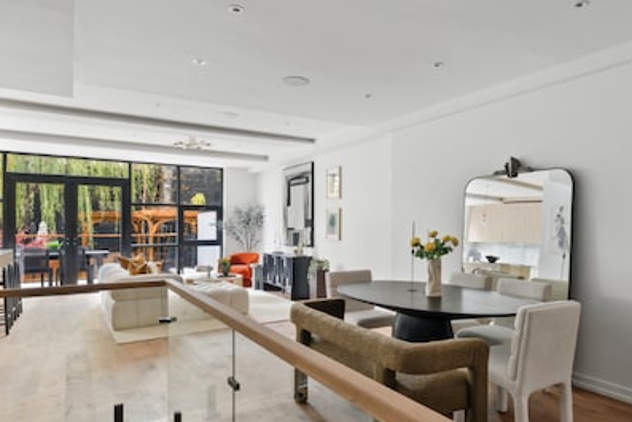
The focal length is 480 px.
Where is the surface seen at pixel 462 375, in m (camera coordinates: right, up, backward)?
(0.74, -0.83, -2.29)

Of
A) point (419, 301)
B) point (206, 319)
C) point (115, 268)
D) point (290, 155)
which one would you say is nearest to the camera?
point (206, 319)

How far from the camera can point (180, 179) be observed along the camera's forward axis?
11.4 metres

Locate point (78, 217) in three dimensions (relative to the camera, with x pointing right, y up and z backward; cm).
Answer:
(-467, -16, -1029)

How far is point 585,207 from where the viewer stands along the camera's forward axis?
3.64 m

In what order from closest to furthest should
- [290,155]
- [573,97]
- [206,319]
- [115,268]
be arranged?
1. [206,319]
2. [573,97]
3. [115,268]
4. [290,155]

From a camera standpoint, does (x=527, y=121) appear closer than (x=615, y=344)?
No

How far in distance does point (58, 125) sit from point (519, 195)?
21.8 feet

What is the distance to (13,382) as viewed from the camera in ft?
12.6

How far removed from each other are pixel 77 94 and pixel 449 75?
4.11 meters

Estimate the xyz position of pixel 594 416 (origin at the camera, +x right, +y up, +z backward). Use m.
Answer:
(1.92, -1.41, -3.01)

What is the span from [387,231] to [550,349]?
3966 mm

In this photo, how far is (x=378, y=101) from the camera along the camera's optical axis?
5.19 m

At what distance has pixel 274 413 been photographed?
5.40 feet

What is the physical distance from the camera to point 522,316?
2387 millimetres

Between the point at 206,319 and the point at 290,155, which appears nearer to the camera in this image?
the point at 206,319

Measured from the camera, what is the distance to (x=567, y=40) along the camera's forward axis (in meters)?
3.39

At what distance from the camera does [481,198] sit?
457 cm

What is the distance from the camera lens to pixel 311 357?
1183 mm

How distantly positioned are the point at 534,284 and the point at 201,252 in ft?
30.2

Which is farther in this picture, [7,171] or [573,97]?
[7,171]

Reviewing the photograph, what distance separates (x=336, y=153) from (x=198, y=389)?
5788 mm

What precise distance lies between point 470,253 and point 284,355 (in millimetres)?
3746
